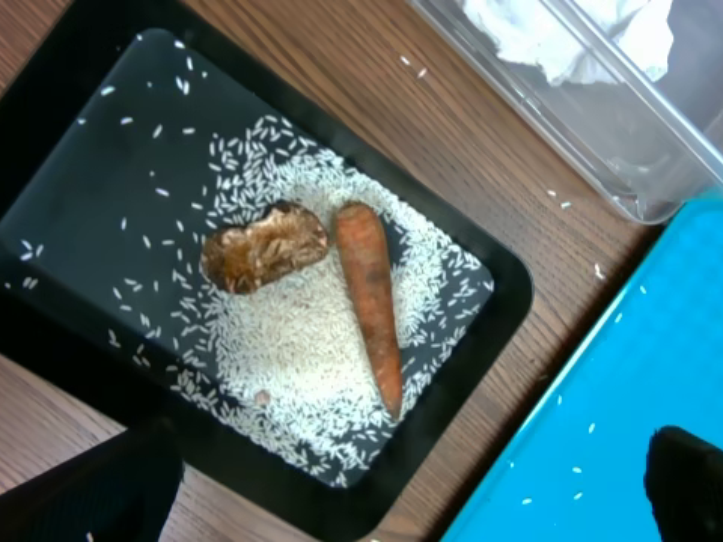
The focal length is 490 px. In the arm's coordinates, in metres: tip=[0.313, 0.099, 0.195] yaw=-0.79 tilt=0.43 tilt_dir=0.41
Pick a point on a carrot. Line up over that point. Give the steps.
Carrot: at (369, 325)
Going straight down, the gripper lands at: (361, 315)
Offset right in the picture: about 0.004 m
Offset up in the picture: about -0.006 m
Picture right, in the arm's axes = (cos(yaw), sin(yaw)) = (cos(-0.79), sin(-0.79)) = (0.704, -0.710)
Picture up, in the arm's axes = (-sin(yaw), cos(yaw)) = (0.710, 0.704)
Move = offset right * picture right + offset up * picture up = 0.004 * (0.704, -0.710) + (-0.006) * (0.710, 0.704) = (-0.001, -0.007) m
Goal = tip + move = (0.313, 0.099) + (-0.001, -0.007) = (0.312, 0.092) m
Length of the move = sqrt((-0.001)^2 + (-0.007)^2) = 0.007 m
Already lined up (within 0.02 m)? 0.007 < 0.02, so yes
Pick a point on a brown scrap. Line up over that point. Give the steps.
Brown scrap: at (265, 247)
Going straight down, the gripper lands at: (361, 315)
Offset right in the picture: about -0.051 m
Offset up in the picture: about 0.037 m
Picture right, in the arm's axes = (cos(yaw), sin(yaw)) = (cos(-0.79), sin(-0.79)) = (0.704, -0.710)
Picture up, in the arm's axes = (-sin(yaw), cos(yaw)) = (0.710, 0.704)
Move = offset right * picture right + offset up * picture up = -0.051 * (0.704, -0.710) + 0.037 * (0.710, 0.704) = (-0.010, 0.062) m
Goal = tip + move = (0.313, 0.099) + (-0.010, 0.062) = (0.303, 0.161) m
Length of the move = sqrt((-0.010)^2 + 0.062^2) = 0.063 m
Already lined up (within 0.02 m)? 0.063 >= 0.02, so no
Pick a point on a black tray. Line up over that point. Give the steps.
Black tray: at (68, 196)
Going straight down, the gripper lands at: (361, 315)
Offset right in the picture: about -0.158 m
Offset up in the picture: about 0.064 m
Picture right, in the arm's axes = (cos(yaw), sin(yaw)) = (cos(-0.79), sin(-0.79)) = (0.704, -0.710)
Picture up, in the arm's axes = (-sin(yaw), cos(yaw)) = (0.710, 0.704)
Move = offset right * picture right + offset up * picture up = -0.158 * (0.704, -0.710) + 0.064 * (0.710, 0.704) = (-0.066, 0.157) m
Goal = tip + move = (0.313, 0.099) + (-0.066, 0.157) = (0.247, 0.256) m
Length of the move = sqrt((-0.066)^2 + 0.157^2) = 0.170 m
Already lined up (within 0.02 m)? 0.170 >= 0.02, so no
